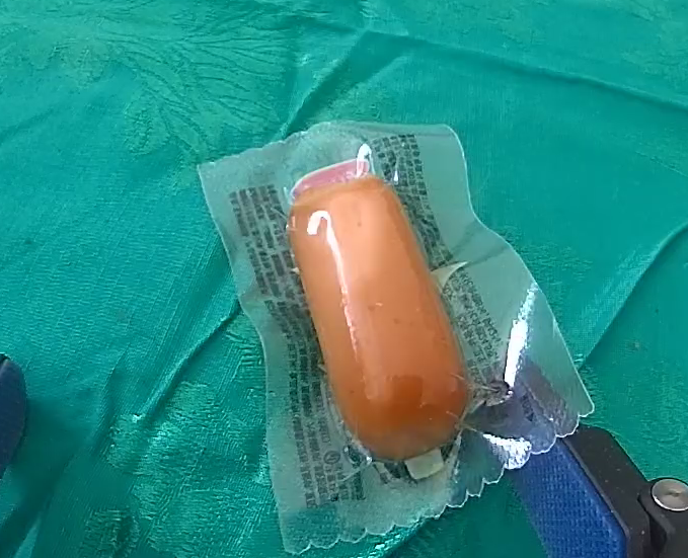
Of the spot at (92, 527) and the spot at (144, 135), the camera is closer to the spot at (92, 527).
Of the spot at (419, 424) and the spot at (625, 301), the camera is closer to the spot at (419, 424).
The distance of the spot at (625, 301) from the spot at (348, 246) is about 7.0 cm.
